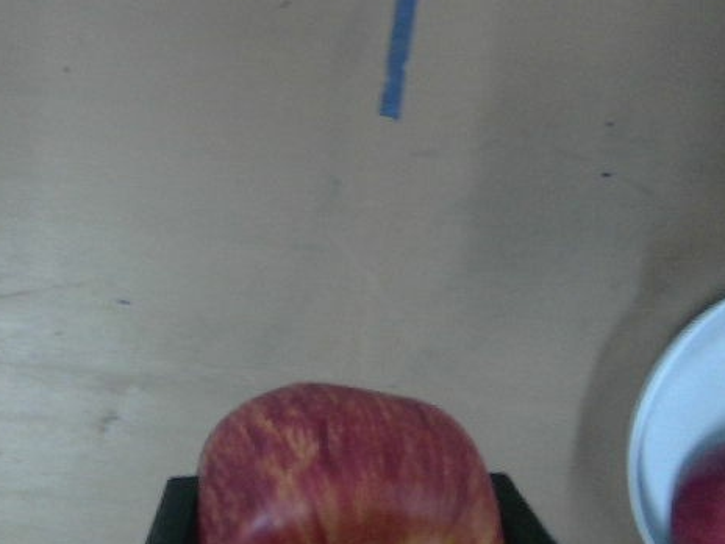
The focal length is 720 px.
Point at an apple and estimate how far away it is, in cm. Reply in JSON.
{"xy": [347, 507], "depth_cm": 11.9}
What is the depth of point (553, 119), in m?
0.340
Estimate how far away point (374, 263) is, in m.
0.347
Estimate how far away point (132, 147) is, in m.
0.337
